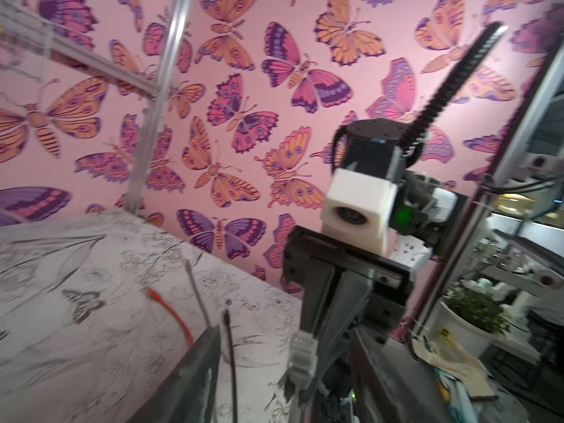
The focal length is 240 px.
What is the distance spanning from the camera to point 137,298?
500 mm

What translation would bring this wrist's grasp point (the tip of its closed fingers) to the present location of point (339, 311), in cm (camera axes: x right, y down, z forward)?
(3.8, 1.2, 6.1)

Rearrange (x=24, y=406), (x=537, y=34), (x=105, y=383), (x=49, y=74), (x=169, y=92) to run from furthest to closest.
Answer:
(x=169, y=92)
(x=537, y=34)
(x=49, y=74)
(x=105, y=383)
(x=24, y=406)

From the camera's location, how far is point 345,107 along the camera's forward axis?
0.688 meters

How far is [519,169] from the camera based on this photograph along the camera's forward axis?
583 mm

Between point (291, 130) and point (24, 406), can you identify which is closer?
point (24, 406)

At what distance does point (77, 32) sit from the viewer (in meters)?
0.539

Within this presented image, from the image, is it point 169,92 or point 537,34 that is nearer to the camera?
point 537,34

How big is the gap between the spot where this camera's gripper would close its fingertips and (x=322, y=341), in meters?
0.065

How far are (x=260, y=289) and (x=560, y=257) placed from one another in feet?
2.378

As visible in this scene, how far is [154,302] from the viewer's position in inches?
20.05

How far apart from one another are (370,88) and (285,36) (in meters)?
0.291

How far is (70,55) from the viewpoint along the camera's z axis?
0.517 m

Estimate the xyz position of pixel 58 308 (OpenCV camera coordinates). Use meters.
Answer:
(-0.381, 0.155, 0.412)

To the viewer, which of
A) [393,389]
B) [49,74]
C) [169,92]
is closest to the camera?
[393,389]

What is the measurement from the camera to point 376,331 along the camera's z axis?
0.194 meters

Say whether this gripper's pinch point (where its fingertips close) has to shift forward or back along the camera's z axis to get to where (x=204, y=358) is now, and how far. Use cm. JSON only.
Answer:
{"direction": "back", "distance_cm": 1.8}

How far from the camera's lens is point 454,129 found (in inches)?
25.22

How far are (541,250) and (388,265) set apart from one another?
2.013 feet

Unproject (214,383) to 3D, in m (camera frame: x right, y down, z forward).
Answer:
(-0.025, 0.059, 0.088)

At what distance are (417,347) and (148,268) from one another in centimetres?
76.9

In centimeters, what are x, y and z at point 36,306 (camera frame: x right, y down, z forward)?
(-40.8, 14.7, 40.2)

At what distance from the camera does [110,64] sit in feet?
1.964

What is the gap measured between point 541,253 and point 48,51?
103.9 cm

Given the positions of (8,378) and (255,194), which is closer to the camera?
(8,378)

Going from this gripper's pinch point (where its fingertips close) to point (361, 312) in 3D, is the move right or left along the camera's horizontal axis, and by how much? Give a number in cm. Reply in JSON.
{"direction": "right", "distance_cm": 5.5}

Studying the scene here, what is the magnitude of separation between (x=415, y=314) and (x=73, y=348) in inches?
31.52
